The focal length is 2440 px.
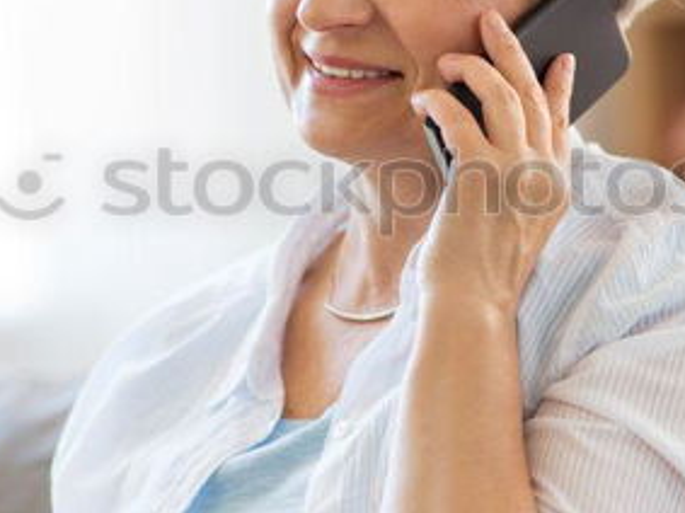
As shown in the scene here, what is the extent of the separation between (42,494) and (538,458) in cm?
68

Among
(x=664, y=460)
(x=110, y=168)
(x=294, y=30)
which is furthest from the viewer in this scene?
(x=110, y=168)

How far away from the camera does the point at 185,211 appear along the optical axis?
3.32 metres

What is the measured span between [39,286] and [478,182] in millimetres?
2074

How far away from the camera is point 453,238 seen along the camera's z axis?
4.89 ft

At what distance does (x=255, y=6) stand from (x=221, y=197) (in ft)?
0.97

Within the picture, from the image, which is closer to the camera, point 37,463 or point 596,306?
point 596,306

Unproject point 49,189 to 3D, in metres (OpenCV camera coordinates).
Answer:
(-0.42, -0.10, 3.51)

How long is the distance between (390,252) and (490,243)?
263 mm

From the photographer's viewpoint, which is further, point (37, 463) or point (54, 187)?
point (54, 187)

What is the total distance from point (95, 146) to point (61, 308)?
0.78ft

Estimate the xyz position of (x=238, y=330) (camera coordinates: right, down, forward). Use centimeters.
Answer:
(-8, 5, 181)

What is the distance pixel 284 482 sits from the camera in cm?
164

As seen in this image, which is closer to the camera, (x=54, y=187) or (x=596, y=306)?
(x=596, y=306)

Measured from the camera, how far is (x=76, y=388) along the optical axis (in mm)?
2119

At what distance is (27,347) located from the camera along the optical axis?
3502 mm

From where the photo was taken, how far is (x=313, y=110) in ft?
5.56

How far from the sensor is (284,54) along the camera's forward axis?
175cm

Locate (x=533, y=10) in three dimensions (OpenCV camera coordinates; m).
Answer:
(0.13, -0.17, 1.64)

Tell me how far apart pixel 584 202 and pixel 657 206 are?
51mm

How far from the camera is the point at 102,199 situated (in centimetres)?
351

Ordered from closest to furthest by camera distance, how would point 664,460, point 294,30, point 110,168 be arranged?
1. point 664,460
2. point 294,30
3. point 110,168

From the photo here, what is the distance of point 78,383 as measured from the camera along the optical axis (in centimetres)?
214
